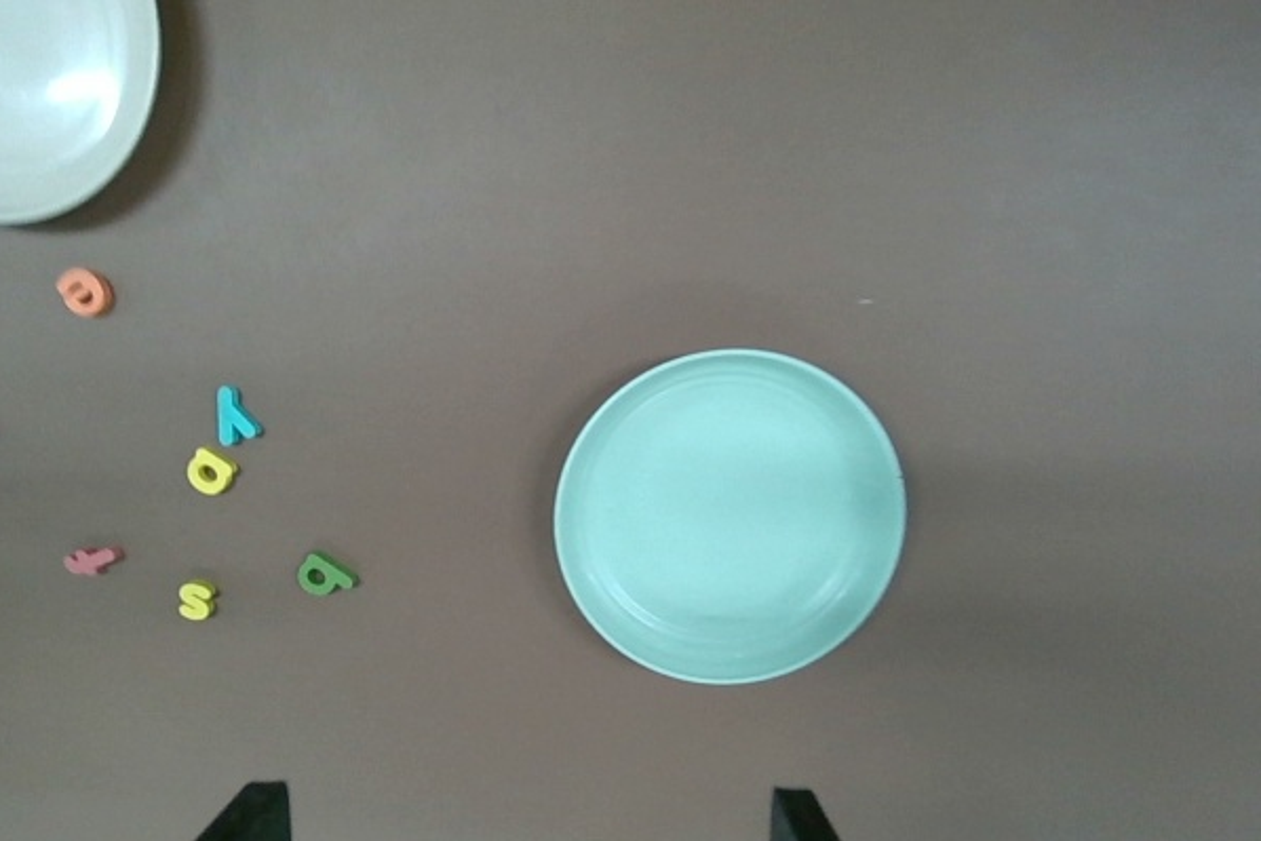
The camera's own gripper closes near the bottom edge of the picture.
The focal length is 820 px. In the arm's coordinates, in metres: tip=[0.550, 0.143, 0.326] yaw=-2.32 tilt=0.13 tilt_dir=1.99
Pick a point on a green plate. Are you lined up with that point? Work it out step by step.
Green plate: at (728, 515)
Spot straight below the gripper: (595, 483)
Offset right in the picture ≈ 0.078 m
Offset up in the picture ≈ -0.021 m
Picture right, in the arm's axes = (cos(yaw), sin(yaw)) = (cos(-2.32), sin(-2.32)) = (-0.681, -0.732)
Picture up, in the arm's axes = (-sin(yaw), cos(yaw)) = (0.732, -0.681)
Move = offset right · picture right + offset up · picture up = 0.078 · (-0.681, -0.732) + (-0.021) · (0.732, -0.681) = (-0.068, -0.043) m
Goal = tip + move = (0.550, 0.143) + (-0.068, -0.043) = (0.482, 0.100) m
Length of the move = √((-0.068)² + (-0.043)²) = 0.080 m
Lined up (within 0.02 m)? 0.080 ≥ 0.02, so no
